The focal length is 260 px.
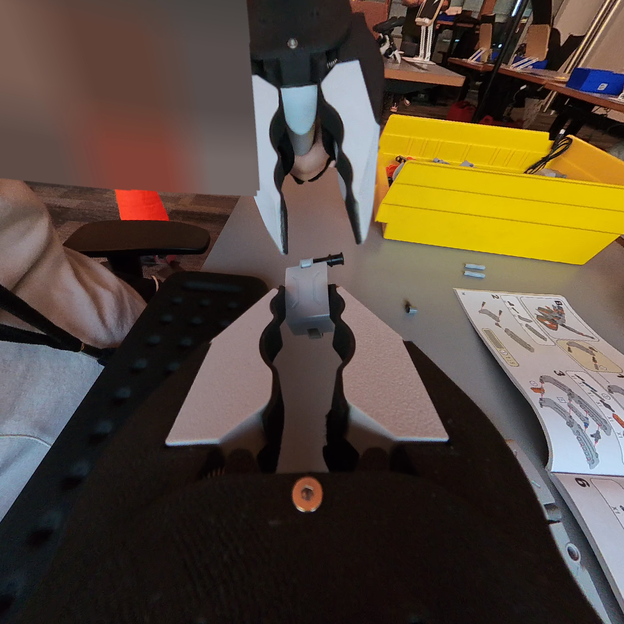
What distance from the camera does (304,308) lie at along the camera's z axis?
0.453 feet

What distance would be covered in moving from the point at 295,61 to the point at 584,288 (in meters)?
0.393

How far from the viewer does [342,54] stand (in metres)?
0.149

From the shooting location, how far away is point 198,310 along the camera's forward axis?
0.220 m

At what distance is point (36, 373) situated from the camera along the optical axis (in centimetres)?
17.0

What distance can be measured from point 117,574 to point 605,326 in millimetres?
410

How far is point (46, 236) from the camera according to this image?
0.657 feet

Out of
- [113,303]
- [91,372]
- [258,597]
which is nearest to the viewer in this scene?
[258,597]

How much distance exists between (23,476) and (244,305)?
17.0 cm

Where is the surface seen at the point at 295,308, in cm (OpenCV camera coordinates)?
(-0.9, -0.2, 13.9)

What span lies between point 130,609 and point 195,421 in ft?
0.110

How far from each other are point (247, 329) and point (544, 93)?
346.7cm

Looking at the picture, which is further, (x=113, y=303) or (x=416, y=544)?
(x=113, y=303)

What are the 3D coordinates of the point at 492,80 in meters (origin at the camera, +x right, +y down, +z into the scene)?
(1.551, -1.991, 2.254)

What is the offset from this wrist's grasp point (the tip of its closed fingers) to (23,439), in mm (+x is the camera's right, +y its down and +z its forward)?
(-173, 90, 5)

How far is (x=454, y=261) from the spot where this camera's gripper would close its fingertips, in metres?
0.263

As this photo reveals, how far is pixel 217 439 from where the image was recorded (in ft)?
0.208

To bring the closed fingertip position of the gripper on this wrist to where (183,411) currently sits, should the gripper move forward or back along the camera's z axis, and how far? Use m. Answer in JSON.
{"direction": "back", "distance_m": 0.083}

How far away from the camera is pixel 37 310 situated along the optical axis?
0.599 ft

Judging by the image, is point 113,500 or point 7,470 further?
point 7,470

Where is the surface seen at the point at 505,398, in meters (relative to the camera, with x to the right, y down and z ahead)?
(0.155, 0.069, 0.210)

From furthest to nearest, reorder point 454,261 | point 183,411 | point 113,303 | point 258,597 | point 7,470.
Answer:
point 454,261, point 113,303, point 7,470, point 183,411, point 258,597

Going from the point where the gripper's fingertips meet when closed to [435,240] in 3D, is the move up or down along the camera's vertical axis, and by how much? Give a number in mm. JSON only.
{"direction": "up", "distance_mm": 81}

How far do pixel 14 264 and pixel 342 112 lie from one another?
0.229m

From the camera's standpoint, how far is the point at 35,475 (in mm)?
136

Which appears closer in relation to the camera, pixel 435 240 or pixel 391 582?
pixel 391 582

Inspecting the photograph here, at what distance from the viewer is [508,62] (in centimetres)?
297.4
